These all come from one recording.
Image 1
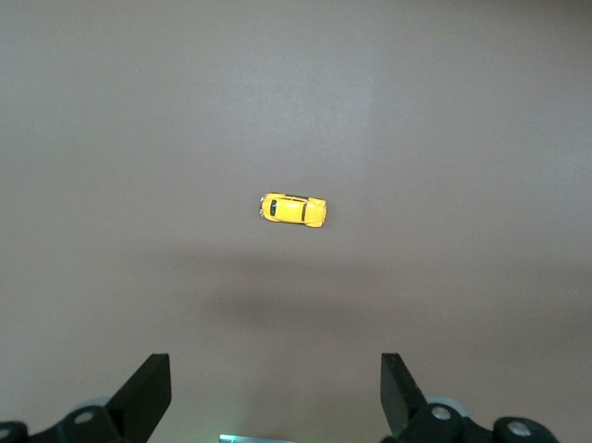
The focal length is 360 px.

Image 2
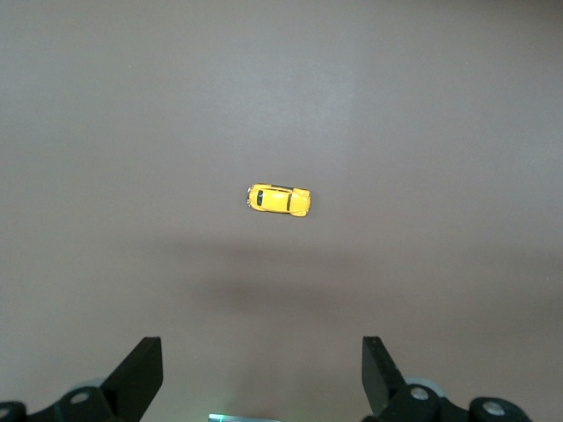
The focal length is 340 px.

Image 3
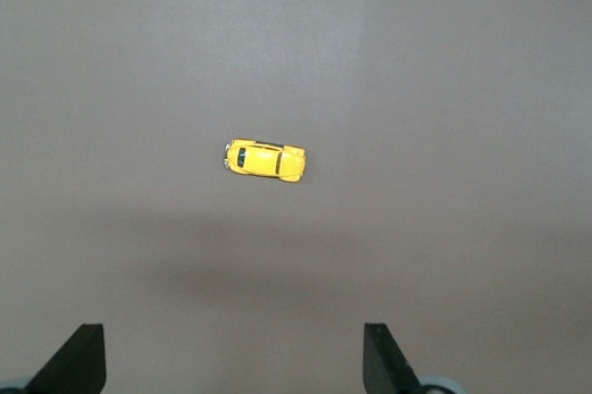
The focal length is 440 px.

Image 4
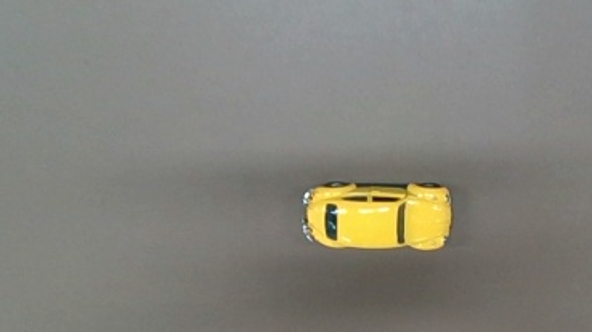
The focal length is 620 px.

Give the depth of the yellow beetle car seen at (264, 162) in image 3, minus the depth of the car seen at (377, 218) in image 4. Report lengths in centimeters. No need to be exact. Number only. 14
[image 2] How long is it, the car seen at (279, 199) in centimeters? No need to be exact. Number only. 11
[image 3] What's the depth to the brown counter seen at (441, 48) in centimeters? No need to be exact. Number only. 60
